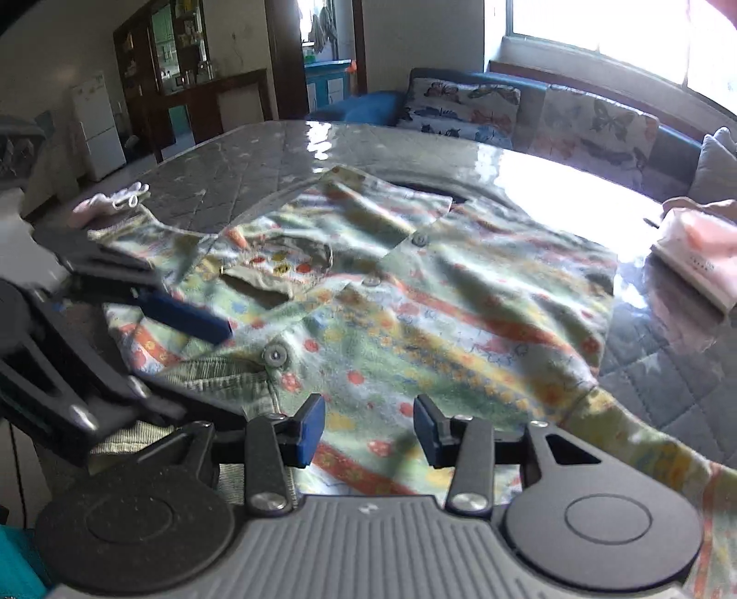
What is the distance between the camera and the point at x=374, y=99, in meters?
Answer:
Somewhere near 1.484 m.
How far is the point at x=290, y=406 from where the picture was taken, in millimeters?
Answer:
The point at x=290, y=406 sits about 169 mm away.
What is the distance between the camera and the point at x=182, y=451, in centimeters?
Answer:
Around 7.4 cm.
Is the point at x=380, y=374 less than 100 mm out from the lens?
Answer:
no
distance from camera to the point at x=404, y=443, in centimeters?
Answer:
I'd estimate 15.6 cm.
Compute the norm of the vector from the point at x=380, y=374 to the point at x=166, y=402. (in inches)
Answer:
4.4 in or so.
